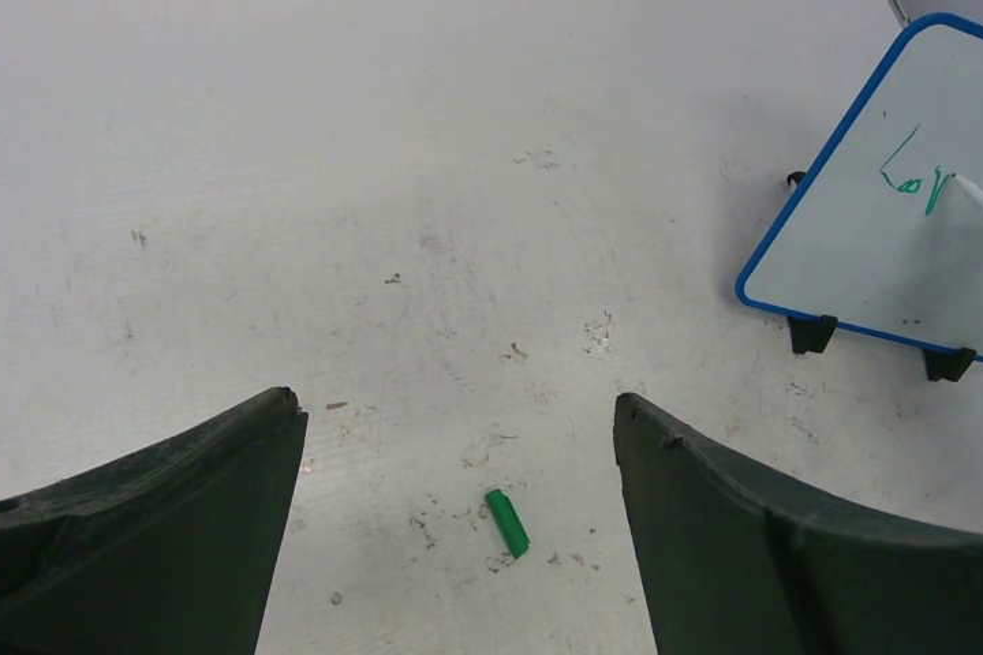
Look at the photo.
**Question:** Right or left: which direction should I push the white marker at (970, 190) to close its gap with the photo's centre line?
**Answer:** Left

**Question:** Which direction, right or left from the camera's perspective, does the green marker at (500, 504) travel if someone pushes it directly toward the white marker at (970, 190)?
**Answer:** Right

